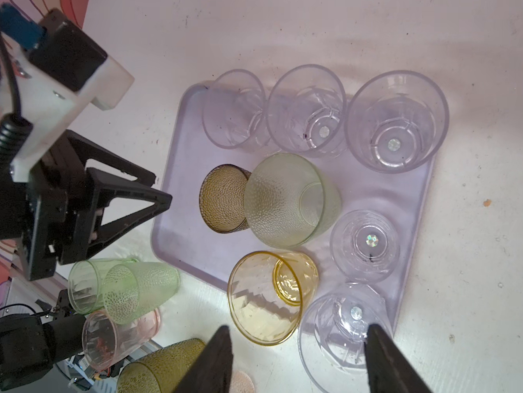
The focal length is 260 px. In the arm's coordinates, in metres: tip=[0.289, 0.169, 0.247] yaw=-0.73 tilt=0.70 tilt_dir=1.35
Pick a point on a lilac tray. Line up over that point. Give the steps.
Lilac tray: pixel (204, 251)
Going straight down, the gripper lands at: (366, 261)
Error right in the image ~ -0.238 m
Error up in the image ~ 0.002 m
Image right, in the arm's axes = (cos(yaw), sin(yaw)) = (cos(-0.73), sin(-0.73)) = (0.745, -0.667)
Image up, in the arm's axes = (-sin(yaw), cos(yaw)) = (0.667, 0.745)
Move = error right * image right + error up * image up = -0.238 * (0.745, -0.667) + 0.002 * (0.667, 0.745) = (-0.176, 0.160) m
New position = tip + move = (0.289, 0.169) + (-0.176, 0.160) = (0.113, 0.329) m
Length of the move = sqrt((-0.176)**2 + 0.160**2) = 0.238 m
Already lined up (within 0.02 m)? 0.238 >= 0.02, so no
